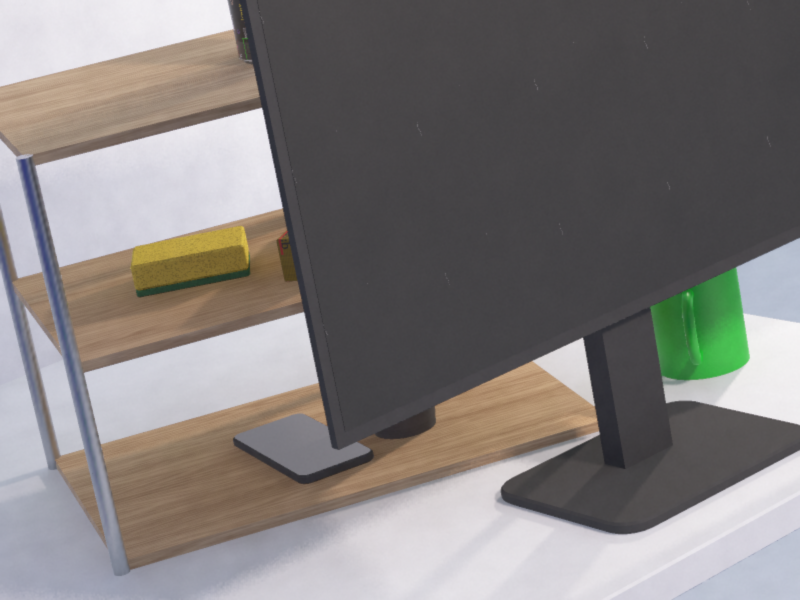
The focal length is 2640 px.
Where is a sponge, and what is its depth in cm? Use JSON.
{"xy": [190, 261], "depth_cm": 225.1}
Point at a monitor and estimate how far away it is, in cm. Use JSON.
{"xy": [533, 213], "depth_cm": 204.3}
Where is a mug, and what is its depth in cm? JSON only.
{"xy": [702, 330], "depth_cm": 233.3}
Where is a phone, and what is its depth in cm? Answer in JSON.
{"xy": [301, 449], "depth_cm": 231.5}
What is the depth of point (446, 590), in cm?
201.6
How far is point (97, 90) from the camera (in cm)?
224.9
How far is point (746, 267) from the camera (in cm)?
553.9
